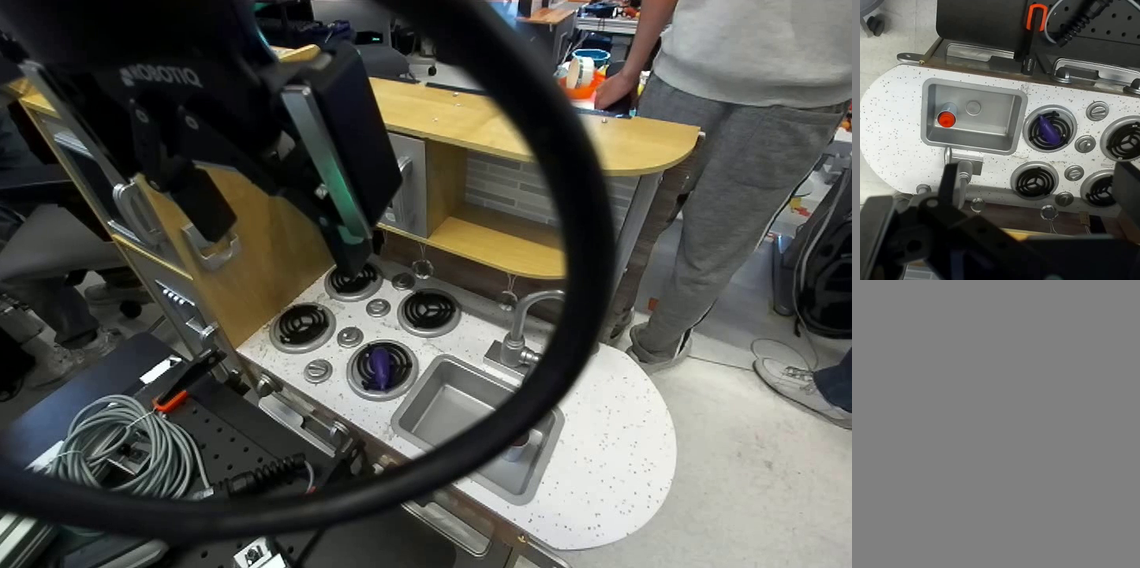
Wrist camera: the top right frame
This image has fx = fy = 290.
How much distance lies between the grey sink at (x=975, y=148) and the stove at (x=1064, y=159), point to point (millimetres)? Approx. 245 millimetres.
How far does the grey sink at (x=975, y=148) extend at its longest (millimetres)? Approx. 253 millimetres.
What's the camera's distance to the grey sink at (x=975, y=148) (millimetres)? Approx. 754 millimetres.
